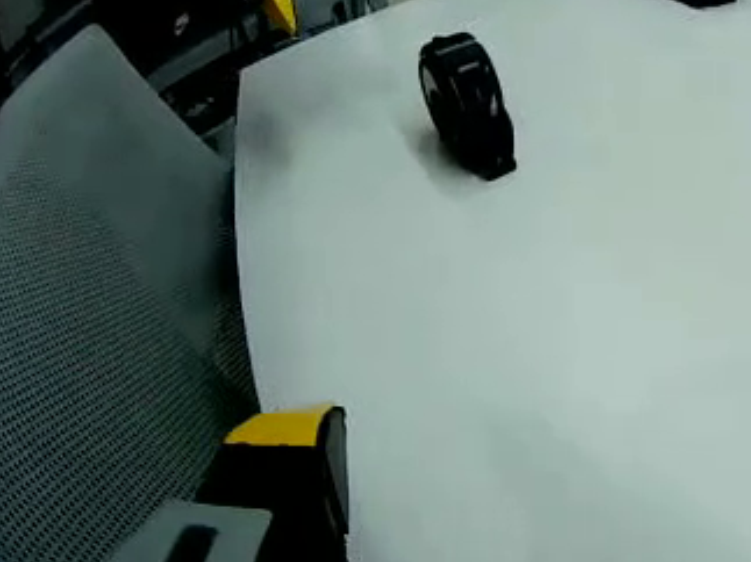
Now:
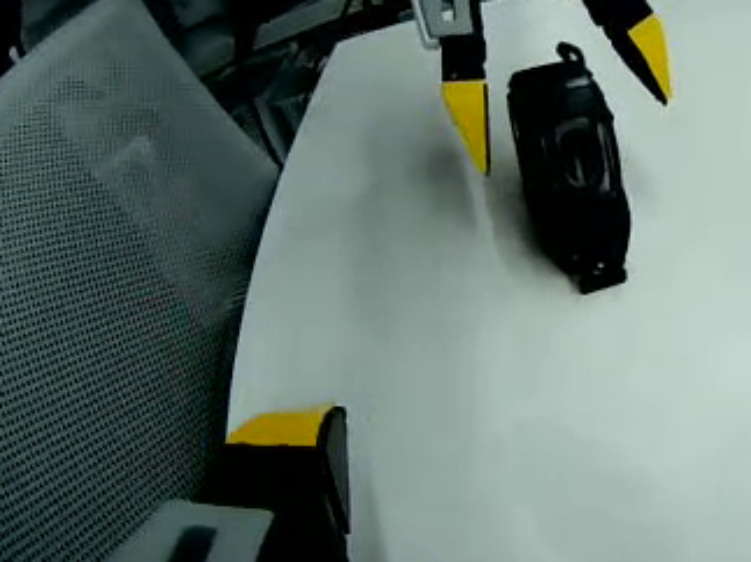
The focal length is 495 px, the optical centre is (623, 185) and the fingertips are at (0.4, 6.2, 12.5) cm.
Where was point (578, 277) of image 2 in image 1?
[484, 172]
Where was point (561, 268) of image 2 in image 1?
[471, 170]
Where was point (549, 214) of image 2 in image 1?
[462, 129]
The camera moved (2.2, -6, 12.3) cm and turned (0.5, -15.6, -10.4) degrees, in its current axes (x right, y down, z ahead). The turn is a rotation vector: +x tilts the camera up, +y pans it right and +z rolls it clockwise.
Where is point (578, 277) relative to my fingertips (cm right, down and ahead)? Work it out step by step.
In image 1: (484, 172)
Lens distortion: small
Without the rotation = (484, 172) rotated by (-0.5, 15.6, 10.4) degrees = (626, 165)
Shift in y = 165 - 277 = -112 px
Pixels from centre = 165 - 185 = -20 px
Depth = (focal length * move down - pixels from centre * move ahead) / shift = (495 * (-6) - (-20) * 12.3) / (-112) = (-2970 - (-246)) / (-112) = -2724 / (-112) = 24.3 cm
Right of the camera = (x - centre x) * depth / focal length = (578 - 623) * 24.3 / 495 = -2.2 cm
Down from the camera = (y - centre y) * depth / focal length = (277 - 185) * 24.3 / 495 = 4.5 cm
From the fingertips = (right, down, depth) - fingertips = (-2.2, 4.5, 24.3) - (0.4, 6.2, 12.5) = (-2.6, -1.7, 11.8) cm
If I closed now, would that point be between the fingertips? no
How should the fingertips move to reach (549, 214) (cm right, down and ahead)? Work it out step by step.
In image 1: (462, 129)
Lens distortion: too large to triangulate
Depth ≈ 22.1 cm
Right of the camera = (x - centre x) * depth / focal length = (549 - 623) * 22.1 / 495 = -3.3 cm
Down from the camera = (y - centre y) * depth / focal length = (214 - 185) * 22.1 / 495 = 1.3 cm
From the fingertips = (right, down, depth) - fingertips = (-3.3, 1.3, 22.1) - (0.4, 6.2, 12.5) = (-3.7, -4.9, 9.6) cm
If I closed now, would that point be between the fingertips? no
